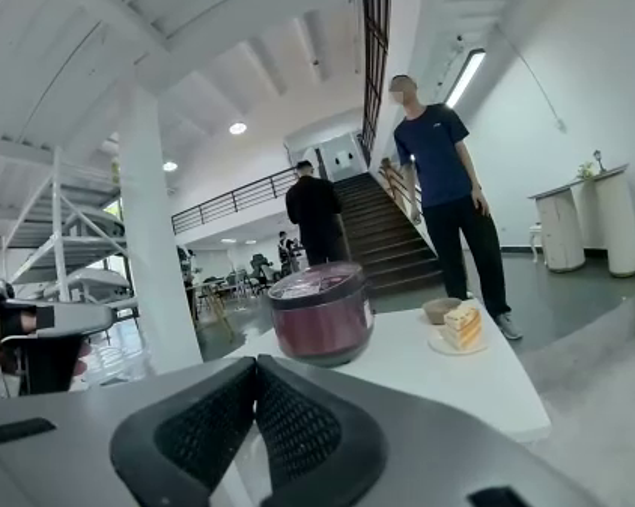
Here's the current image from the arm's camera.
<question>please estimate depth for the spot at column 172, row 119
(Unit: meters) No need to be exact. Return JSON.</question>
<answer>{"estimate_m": 5.26}</answer>
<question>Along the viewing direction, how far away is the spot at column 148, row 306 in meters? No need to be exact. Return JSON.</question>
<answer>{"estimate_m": 1.11}</answer>
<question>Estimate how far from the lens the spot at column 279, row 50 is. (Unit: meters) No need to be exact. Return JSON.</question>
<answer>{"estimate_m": 4.64}</answer>
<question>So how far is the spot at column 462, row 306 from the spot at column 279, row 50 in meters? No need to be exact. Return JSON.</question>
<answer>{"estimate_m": 6.88}</answer>
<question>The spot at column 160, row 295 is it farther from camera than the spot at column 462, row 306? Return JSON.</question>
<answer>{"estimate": true}</answer>
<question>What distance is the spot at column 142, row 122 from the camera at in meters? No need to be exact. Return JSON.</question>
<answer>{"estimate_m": 1.17}</answer>
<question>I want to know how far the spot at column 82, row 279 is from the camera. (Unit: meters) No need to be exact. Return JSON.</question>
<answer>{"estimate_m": 0.83}</answer>
